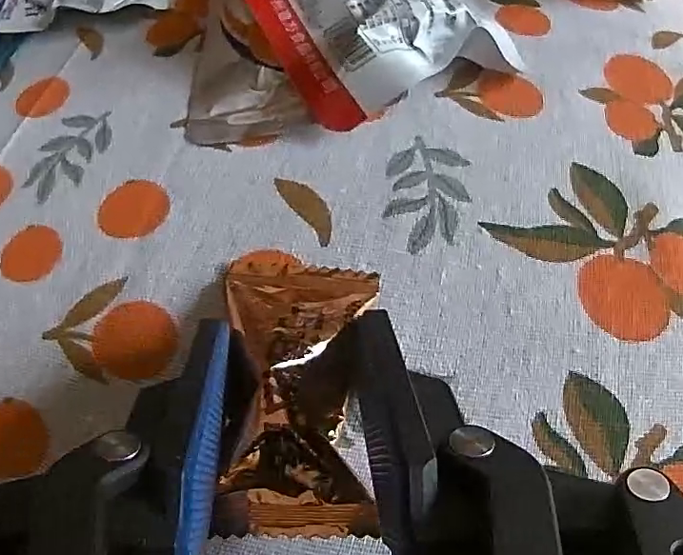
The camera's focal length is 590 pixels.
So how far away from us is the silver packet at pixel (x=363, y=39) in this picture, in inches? around 6in
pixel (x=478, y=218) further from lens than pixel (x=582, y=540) yes
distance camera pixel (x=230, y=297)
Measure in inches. around 5in
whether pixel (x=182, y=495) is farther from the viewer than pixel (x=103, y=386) no
